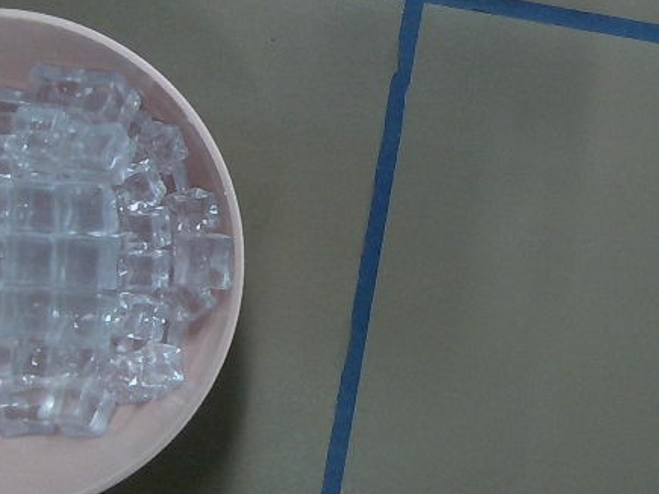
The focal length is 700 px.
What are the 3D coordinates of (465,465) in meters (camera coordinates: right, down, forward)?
(0.074, 0.118, 0.382)

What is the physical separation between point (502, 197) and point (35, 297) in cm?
23.6

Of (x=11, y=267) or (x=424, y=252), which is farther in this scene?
(x=424, y=252)

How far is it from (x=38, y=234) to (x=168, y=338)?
0.247 ft

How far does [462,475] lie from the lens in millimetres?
383

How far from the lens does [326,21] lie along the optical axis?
372mm

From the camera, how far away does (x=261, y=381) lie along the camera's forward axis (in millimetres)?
383

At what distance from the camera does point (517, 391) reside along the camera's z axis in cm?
37.9

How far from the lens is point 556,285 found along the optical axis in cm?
37.6

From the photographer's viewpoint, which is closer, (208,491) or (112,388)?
(112,388)

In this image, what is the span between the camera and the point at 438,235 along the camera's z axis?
37.6 centimetres

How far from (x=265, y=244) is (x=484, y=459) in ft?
0.543

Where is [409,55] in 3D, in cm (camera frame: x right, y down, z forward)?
(4.3, -10.4, 37.2)

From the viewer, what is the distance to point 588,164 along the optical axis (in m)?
0.372

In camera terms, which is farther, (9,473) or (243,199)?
(243,199)

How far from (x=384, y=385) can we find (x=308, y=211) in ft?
0.336

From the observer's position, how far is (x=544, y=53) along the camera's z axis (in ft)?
1.211

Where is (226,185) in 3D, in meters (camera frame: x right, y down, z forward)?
(-0.041, -0.025, 0.285)

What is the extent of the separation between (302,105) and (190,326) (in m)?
0.130

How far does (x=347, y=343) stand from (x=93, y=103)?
175 millimetres

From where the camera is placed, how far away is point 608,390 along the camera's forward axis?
378 mm
